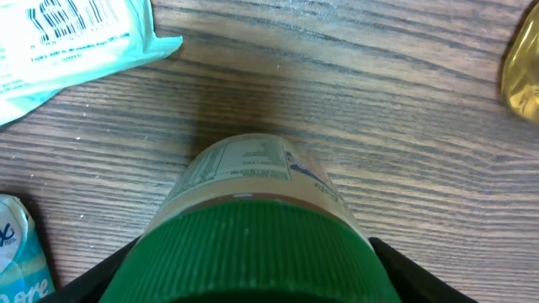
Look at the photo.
If the photo were a map with north at the top, would the barcode label @ x=62, y=18 be south of the ribbed green lid @ x=242, y=251?
no

On the horizontal interval spanning the centers of the barcode label @ x=62, y=18 and the ribbed green lid @ x=242, y=251, which end, left or right, is the barcode label @ x=62, y=18 at?
left

In the camera image, which side of the Kleenex tissue pack @ x=73, y=40, right or left, is the one farther from the gripper?
left

For the barcode label @ x=62, y=18 to stay on its side of the gripper but get farther away, must it move right or left in the camera's view?
left

If this photo were flipped top to bottom, would the Kleenex tissue pack @ x=73, y=40 appear to the right or left of the green-lidded jar @ x=253, y=239?
left

